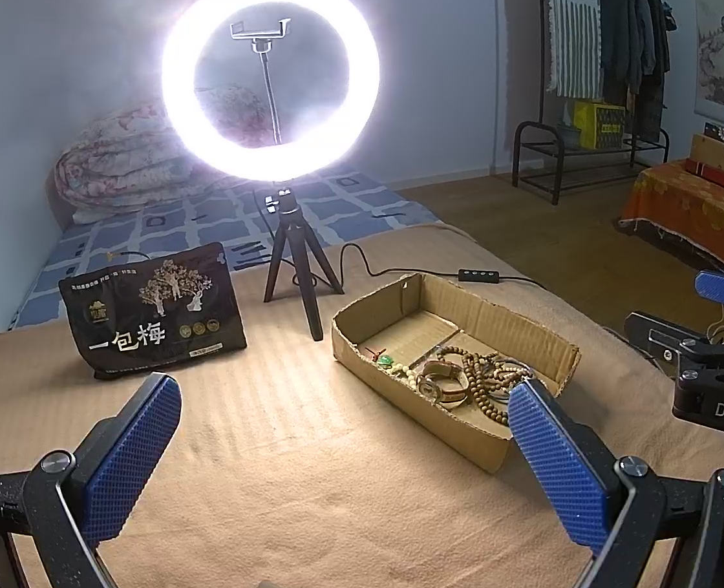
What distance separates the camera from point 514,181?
2040 millimetres

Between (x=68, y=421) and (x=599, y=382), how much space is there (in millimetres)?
675

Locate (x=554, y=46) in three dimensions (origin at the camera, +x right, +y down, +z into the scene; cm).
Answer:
(98.3, -120.2, 152.6)

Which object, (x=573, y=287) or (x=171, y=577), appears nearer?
(x=171, y=577)

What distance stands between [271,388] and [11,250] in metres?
0.753

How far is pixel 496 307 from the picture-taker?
1.582 ft

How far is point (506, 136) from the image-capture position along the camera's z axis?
7.084 ft

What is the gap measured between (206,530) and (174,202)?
1041 mm

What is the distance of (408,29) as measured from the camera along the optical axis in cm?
161.2

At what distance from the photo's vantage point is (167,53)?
35.3 cm

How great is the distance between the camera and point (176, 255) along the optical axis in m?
0.452

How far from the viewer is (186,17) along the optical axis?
336 millimetres

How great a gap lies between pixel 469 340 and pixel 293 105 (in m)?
1.471

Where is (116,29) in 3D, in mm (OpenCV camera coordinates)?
(-929, -994, 1045)

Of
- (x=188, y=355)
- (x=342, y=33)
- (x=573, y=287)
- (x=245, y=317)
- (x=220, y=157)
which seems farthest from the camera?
(x=573, y=287)

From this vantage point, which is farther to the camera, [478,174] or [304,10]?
[478,174]

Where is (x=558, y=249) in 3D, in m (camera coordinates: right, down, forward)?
(0.781, -0.166, 1.435)

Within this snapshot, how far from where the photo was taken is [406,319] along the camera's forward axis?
1.839ft

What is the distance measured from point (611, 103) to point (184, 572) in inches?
110.25

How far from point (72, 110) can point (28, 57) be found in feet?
1.347

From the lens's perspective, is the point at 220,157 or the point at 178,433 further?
the point at 220,157

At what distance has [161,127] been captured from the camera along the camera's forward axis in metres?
0.991

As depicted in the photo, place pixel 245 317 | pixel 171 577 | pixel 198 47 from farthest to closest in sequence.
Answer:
pixel 245 317
pixel 198 47
pixel 171 577
